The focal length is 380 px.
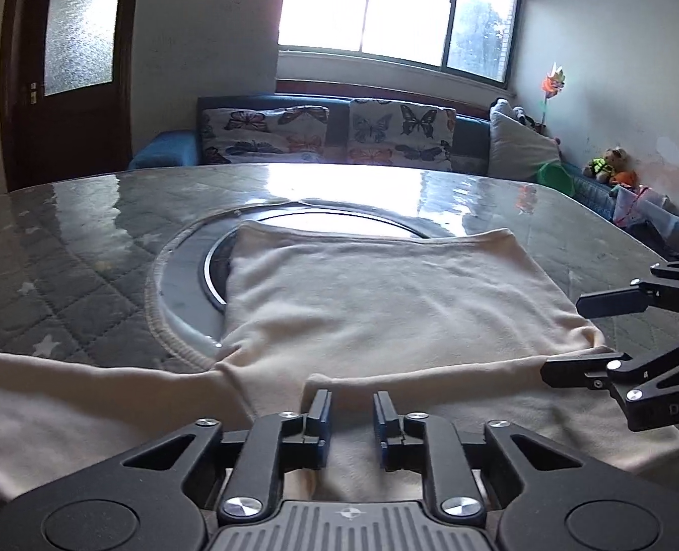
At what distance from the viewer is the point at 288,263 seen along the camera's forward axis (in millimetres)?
300

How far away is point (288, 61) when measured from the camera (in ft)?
7.244

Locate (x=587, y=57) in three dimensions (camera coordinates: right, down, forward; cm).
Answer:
(171.6, -160.7, 189.6)

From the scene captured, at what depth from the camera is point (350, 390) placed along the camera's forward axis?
0.162 metres

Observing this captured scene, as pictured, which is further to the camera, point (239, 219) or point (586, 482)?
point (239, 219)

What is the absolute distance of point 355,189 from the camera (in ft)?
1.650

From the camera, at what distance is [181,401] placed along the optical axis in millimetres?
151

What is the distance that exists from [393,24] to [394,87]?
1.814 feet

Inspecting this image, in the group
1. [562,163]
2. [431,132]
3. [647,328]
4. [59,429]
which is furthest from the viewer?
[562,163]

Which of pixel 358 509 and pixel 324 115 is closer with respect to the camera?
pixel 358 509

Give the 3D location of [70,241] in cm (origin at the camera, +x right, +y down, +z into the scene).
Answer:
(-27.1, -4.0, 30.7)

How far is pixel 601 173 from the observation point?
74.66 inches

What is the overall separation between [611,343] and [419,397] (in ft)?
0.660

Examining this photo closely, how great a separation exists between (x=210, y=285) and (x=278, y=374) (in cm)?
11.9

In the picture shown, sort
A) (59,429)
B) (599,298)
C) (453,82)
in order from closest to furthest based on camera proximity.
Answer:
(59,429) < (599,298) < (453,82)

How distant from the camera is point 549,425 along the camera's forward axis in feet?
0.547

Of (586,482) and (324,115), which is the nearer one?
(586,482)

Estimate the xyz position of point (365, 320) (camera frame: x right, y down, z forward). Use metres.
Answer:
(0.017, 0.029, 0.243)

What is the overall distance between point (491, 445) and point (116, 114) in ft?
7.420

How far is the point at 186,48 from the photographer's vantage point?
1539mm

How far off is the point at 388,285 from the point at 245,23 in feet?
6.279

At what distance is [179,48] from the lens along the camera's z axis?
1.525 m

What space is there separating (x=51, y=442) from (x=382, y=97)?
8.408ft
